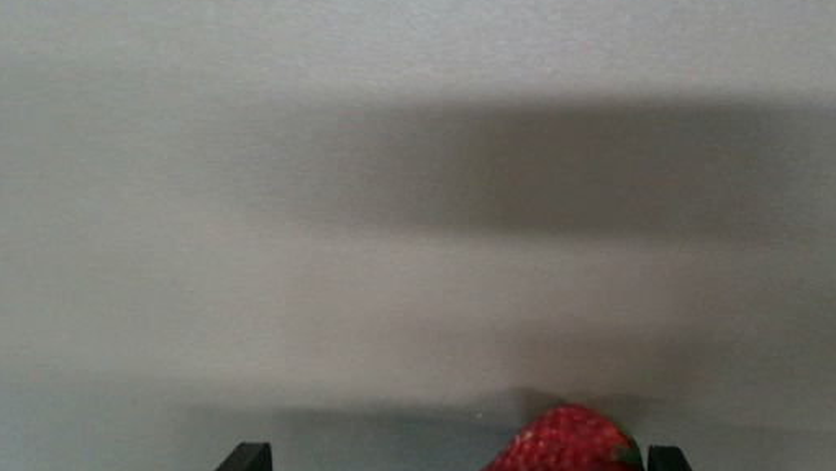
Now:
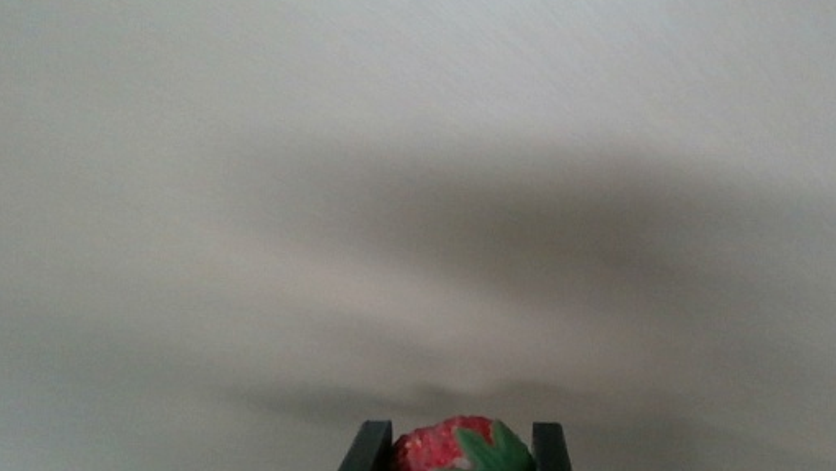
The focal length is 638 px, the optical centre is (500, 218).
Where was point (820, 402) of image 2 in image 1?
[811, 117]
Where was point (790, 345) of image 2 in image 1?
[749, 39]
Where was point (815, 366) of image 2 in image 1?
[792, 63]
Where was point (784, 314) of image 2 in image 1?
out of view
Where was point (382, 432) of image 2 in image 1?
on the gripper
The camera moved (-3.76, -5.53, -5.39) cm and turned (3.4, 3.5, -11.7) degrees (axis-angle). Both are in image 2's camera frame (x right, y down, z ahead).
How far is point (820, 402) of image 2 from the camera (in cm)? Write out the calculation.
In image 1: (811, 117)
Lens distortion: small
With the camera's turn undone = (811, 117) rotated by (-3.4, -3.5, 11.7) degrees = (773, 216)
Disparity in y = 216 − 402 = -186 px
Pixels from centre = 216 − 218 = -2 px
Depth = (focal length × move down − pixels from centre × move ahead) ÷ disparity = (638 × (-5.53) − (-2) × (-5.39)) ÷ (-186) = (-3528.14 − 10.78) ÷ (-186) = -3538.92 ÷ (-186) = 19.0 cm
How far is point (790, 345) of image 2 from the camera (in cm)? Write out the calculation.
In image 1: (749, 39)
Lens distortion: small
With the camera's turn undone = (749, 39) rotated by (-3.4, -3.5, 11.7) degrees = (729, 131)
Disparity in y = 131 − 345 = -214 px
Pixels from centre = 131 − 218 = -87 px
Depth = (focal length × move down − pixels from centre × move ahead) ÷ disparity = (638 × (-5.53) − (-87) × (-5.39)) ÷ (-214) = (-3528.14 − 468.93) ÷ (-214) = -3997.07 ÷ (-214) = 18.7 cm
